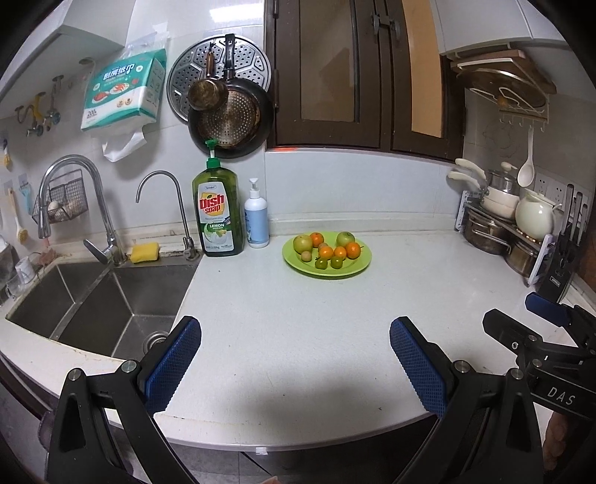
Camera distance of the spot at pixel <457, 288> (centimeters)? About 43.9 centimeters
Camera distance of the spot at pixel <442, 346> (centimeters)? About 30.6 centimeters
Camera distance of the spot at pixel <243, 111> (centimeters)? About 47.8 centimeters
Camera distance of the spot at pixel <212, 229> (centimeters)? About 53.5 centimeters
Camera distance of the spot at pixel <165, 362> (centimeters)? About 7.1 centimeters
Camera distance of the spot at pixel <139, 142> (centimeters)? About 44.8 centimeters
